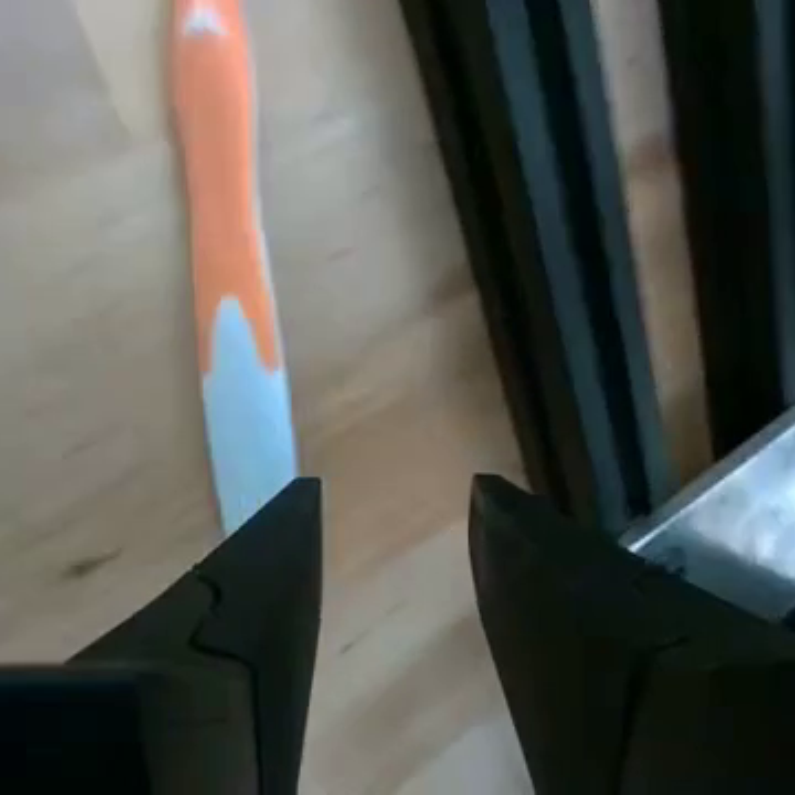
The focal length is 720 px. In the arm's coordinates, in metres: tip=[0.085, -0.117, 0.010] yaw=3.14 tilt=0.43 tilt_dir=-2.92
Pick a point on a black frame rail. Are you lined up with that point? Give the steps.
Black frame rail: pixel (524, 244)
Spot straight below the gripper: (338, 454)
Offset right in the picture ≈ 0.027 m
Offset up in the picture ≈ 0.039 m
Picture right, in the arm's axes = (cos(yaw), sin(yaw)) = (cos(3.14), sin(3.14)) = (-1.000, 0.002)
Picture up, in the arm's axes = (-sin(yaw), cos(yaw)) = (-0.002, -1.000)
Move = offset right * picture right + offset up * picture up = 0.027 * (-1.000, 0.002) + 0.039 * (-0.002, -1.000) = (-0.027, -0.039) m
Target = tip + move = (0.085, -0.117) + (-0.027, -0.039) = (0.058, -0.156) m
Length of the move = sqrt((-0.027)^2 + (-0.039)^2) = 0.047 m
Lined up (within 0.02 m)? 0.047 >= 0.02, so no
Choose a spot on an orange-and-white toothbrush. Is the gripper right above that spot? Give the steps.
Orange-and-white toothbrush: pixel (226, 263)
Spot straight below the gripper: (338, 454)
Offset right in the picture ≈ -0.020 m
Offset up in the picture ≈ 0.036 m
Picture right, in the arm's axes = (cos(yaw), sin(yaw)) = (cos(3.14), sin(3.14)) = (-1.000, 0.002)
Picture up, in the arm's axes = (-sin(yaw), cos(yaw)) = (-0.002, -1.000)
Move = offset right * picture right + offset up * picture up = -0.020 * (-1.000, 0.002) + 0.036 * (-0.002, -1.000) = (0.020, -0.036) m
Target = tip + move = (0.085, -0.117) + (0.020, -0.036) = (0.105, -0.153) m
Length of the move = sqrt(0.020^2 + (-0.036)^2) = 0.041 m
Lined up (within 0.02 m)? 0.041 >= 0.02, so no
